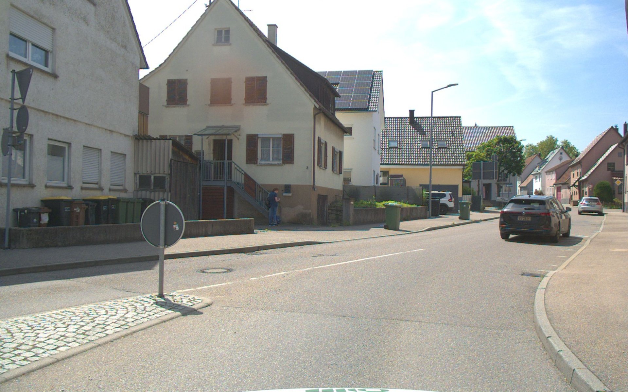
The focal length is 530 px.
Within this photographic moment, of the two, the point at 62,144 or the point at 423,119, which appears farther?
the point at 423,119

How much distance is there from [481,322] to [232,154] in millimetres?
23597

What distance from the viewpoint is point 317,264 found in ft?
35.5

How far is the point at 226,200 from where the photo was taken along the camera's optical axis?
24039mm

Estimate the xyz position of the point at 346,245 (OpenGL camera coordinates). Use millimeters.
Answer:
(798, -1458, -15418)

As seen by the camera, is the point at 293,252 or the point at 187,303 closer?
the point at 187,303

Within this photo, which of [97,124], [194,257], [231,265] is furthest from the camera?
[97,124]

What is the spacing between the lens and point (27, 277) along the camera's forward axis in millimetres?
9110

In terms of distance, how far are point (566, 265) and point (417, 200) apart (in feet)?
70.2

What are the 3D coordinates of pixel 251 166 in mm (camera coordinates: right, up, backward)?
(-3189, 1184, -24921)

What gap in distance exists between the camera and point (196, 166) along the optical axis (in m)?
23.6

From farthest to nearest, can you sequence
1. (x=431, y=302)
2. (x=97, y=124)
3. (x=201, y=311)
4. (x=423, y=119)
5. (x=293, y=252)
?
1. (x=423, y=119)
2. (x=97, y=124)
3. (x=293, y=252)
4. (x=431, y=302)
5. (x=201, y=311)

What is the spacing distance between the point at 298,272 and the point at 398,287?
7.02 feet

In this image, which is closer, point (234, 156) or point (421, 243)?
point (421, 243)

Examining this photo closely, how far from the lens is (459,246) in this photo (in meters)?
15.0

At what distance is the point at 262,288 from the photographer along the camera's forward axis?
8.04 m

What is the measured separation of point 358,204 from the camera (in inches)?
1154

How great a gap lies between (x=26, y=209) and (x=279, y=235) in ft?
24.5

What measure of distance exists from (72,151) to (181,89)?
33.4 ft

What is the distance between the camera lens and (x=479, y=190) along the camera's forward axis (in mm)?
56743

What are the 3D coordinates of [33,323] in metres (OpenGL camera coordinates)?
(-2.94, -1.28, -5.44)

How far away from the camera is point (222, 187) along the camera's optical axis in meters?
24.1

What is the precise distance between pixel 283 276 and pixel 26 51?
34.0ft
